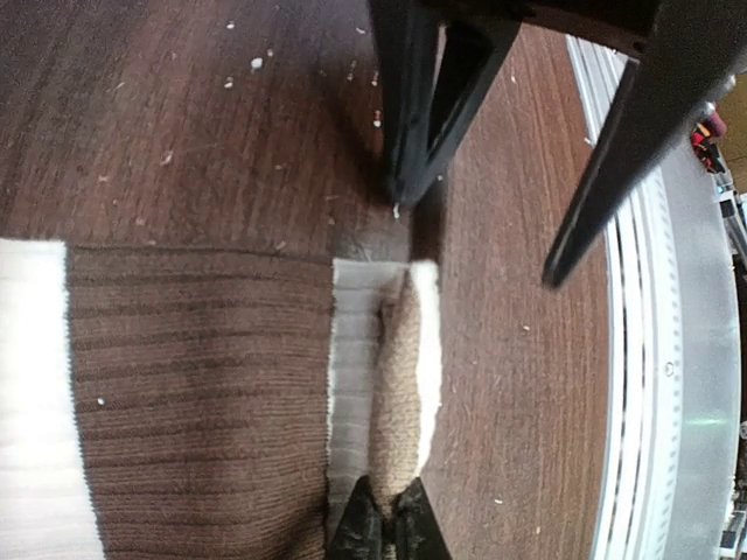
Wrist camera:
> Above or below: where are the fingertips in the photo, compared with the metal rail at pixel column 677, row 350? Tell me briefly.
In the photo, the fingertips are below the metal rail at pixel column 677, row 350.
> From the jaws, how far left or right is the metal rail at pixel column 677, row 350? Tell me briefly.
Looks like 21.5 cm right.
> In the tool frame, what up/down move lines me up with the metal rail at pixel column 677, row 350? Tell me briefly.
The gripper should go 4.9 cm down.
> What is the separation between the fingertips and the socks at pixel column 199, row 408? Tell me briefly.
It's 5.2 cm.
